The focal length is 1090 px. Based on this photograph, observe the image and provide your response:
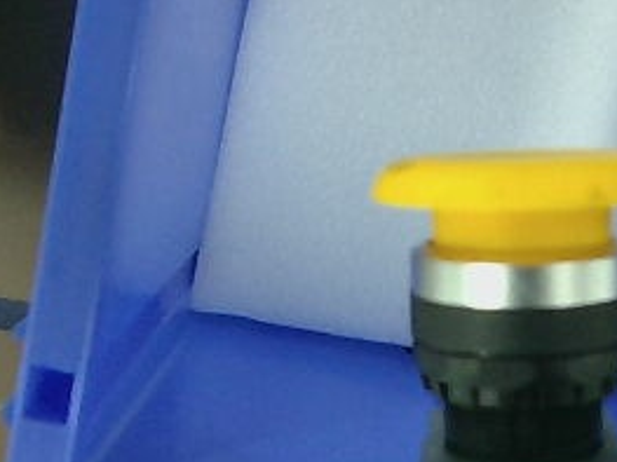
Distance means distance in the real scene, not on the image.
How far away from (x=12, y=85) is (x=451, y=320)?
0.758 feet

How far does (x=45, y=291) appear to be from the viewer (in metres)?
0.198

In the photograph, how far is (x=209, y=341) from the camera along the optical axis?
11.49 inches

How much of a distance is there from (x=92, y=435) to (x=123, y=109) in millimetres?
65

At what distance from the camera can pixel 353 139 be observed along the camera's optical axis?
297 millimetres

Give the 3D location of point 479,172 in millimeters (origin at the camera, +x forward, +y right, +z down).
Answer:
(130, 21, -7)

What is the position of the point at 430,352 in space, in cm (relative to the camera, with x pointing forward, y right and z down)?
(13.6, 1.5, 1.5)

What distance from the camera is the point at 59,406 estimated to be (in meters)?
0.205

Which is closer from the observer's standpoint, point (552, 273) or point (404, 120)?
point (552, 273)

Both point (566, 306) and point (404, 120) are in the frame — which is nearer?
point (566, 306)

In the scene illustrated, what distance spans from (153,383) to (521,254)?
0.480 feet

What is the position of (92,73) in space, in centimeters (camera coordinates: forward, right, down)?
(19.0, -3.6, -2.6)

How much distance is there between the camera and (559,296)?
0.128 m

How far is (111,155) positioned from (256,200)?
11.0cm

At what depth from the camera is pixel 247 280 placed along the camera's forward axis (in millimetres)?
305

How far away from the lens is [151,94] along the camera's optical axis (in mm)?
206

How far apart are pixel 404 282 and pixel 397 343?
18 millimetres

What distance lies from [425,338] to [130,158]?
8.4 centimetres

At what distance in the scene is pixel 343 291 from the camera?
0.305 m

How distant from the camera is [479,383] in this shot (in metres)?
0.131
